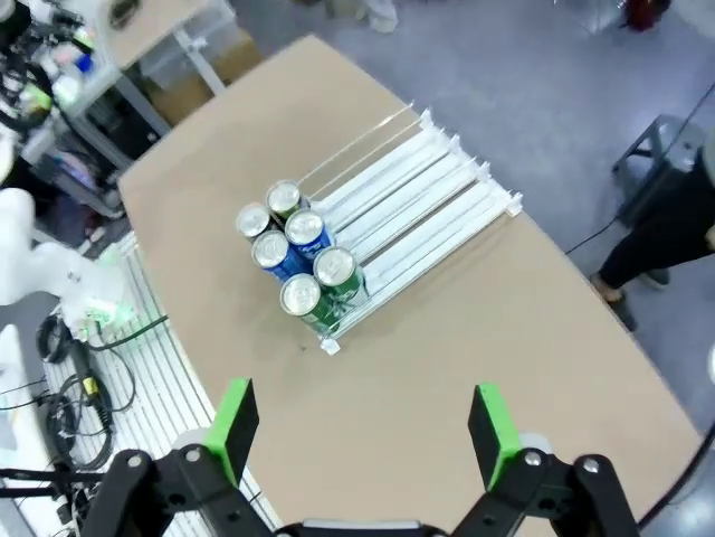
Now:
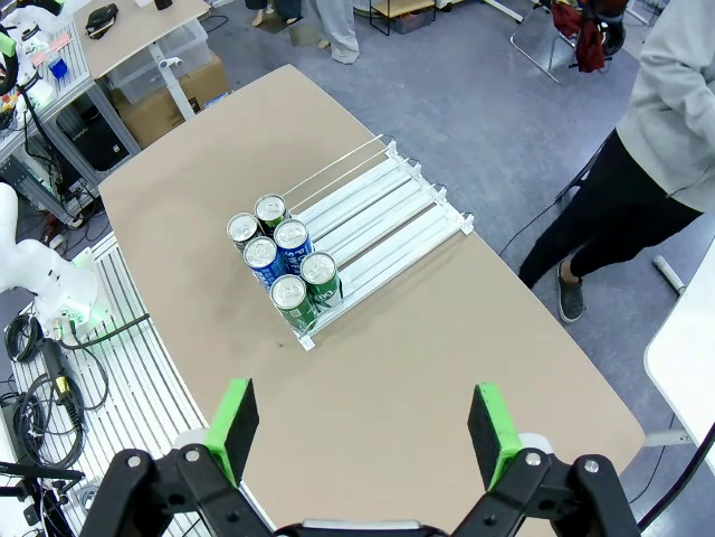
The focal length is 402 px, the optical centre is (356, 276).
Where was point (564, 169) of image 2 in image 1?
[621, 136]
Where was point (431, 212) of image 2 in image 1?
[473, 190]
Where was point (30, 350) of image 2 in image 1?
[60, 351]
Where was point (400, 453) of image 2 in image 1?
[433, 472]
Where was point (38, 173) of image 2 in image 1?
[76, 168]
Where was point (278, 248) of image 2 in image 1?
[290, 244]
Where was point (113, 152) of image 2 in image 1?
[148, 141]
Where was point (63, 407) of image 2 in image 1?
[92, 408]
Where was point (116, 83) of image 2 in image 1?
[145, 71]
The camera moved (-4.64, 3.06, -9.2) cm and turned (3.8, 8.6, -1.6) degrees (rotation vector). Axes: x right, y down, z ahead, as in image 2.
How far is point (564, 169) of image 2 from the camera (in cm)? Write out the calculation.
Match in image 1: (621, 136)
Lens distortion: too large to triangulate
Depth ≈ 183.5 cm
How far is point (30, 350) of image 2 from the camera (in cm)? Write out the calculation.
Match in image 1: (60, 351)
Lens distortion: too large to triangulate
Depth ≈ 80.8 cm
